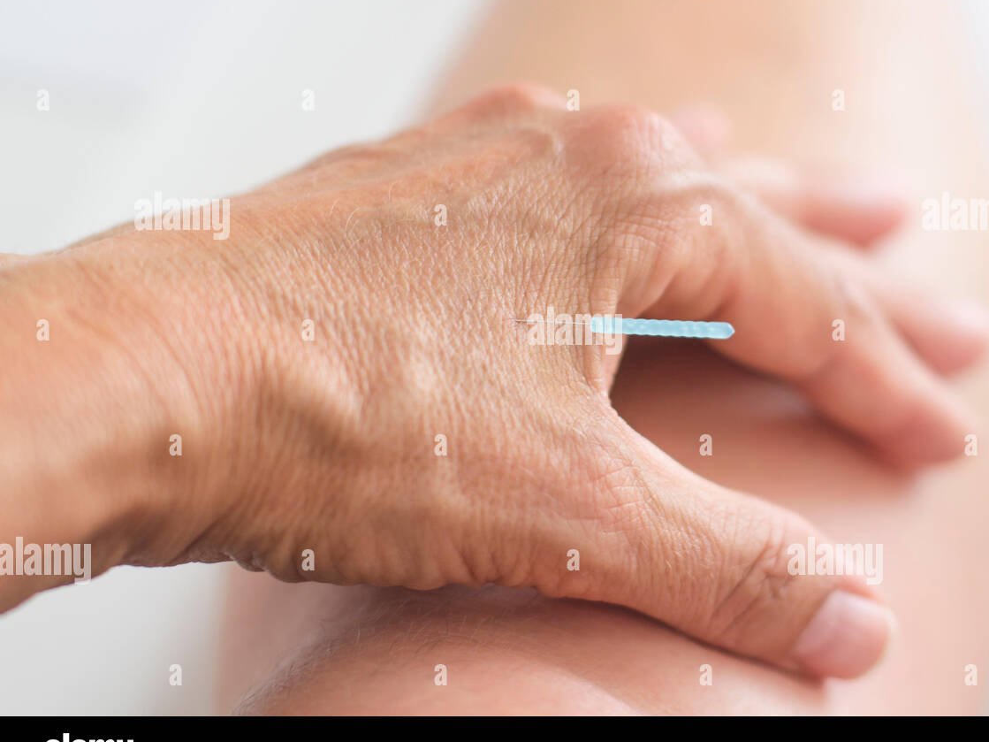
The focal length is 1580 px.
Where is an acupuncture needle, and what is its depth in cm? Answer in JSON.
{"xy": [650, 328], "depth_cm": 29.9}
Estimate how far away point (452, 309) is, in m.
0.278
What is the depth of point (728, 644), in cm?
30.2
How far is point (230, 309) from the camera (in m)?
0.264
